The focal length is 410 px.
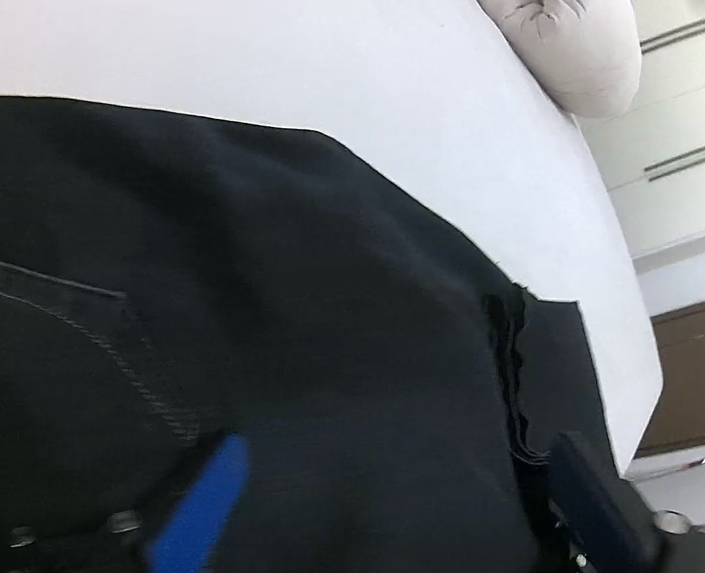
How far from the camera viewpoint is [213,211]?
150 mm

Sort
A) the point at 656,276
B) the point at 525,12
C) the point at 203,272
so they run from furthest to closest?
the point at 656,276 → the point at 525,12 → the point at 203,272

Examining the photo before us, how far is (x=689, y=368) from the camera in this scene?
1.706 m

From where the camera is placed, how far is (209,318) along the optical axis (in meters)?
0.144

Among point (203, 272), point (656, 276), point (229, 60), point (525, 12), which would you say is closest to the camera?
point (203, 272)

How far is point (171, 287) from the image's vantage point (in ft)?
0.452

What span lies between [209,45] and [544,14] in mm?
917

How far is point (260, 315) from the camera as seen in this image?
0.511 ft

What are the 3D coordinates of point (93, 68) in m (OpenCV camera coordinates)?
(-0.117, -0.099, 0.140)

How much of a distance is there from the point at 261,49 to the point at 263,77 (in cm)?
2.9

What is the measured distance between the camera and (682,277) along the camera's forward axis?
184.6 centimetres

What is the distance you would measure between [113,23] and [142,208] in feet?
0.368

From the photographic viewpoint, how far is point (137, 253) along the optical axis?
5.24 inches

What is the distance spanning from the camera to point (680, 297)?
1.863 metres

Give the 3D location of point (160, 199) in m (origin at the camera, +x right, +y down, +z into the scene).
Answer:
(-0.072, -0.033, 0.141)

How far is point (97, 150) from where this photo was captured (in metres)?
0.128

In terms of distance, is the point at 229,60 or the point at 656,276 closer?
the point at 229,60

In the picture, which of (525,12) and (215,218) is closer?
(215,218)

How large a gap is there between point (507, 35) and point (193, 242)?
3.270 ft

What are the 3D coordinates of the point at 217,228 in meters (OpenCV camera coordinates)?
(-0.051, -0.022, 0.150)

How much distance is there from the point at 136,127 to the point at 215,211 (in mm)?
49

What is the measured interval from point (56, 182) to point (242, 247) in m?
0.077
